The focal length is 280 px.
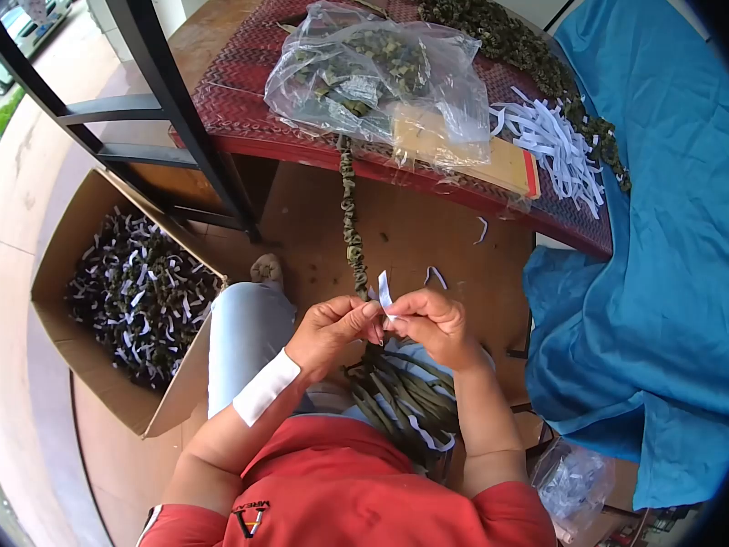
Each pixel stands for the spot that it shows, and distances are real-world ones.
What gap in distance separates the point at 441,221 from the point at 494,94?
0.531 metres

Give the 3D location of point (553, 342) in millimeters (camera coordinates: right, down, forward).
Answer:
(521, 188, 627)

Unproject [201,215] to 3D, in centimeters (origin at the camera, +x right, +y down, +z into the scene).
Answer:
(-44.9, -16.1, 67.6)

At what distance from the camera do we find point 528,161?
1.248 feet

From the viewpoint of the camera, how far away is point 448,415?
41.3 cm

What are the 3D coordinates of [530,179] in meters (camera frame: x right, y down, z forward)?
(0.268, -0.147, 0.375)

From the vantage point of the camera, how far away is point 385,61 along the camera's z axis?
1.199 ft

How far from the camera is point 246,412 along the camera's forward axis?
258 mm

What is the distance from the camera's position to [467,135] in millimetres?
313

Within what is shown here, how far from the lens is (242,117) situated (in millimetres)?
312

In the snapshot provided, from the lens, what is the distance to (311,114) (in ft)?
1.067

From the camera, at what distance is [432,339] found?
276mm

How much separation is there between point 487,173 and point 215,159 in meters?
0.401

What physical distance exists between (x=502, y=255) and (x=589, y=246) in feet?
1.736

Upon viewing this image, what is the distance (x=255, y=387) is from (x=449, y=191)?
35.1 cm

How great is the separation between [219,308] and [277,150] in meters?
0.245

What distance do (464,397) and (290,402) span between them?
0.208m

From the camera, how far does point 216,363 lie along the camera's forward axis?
37.5cm
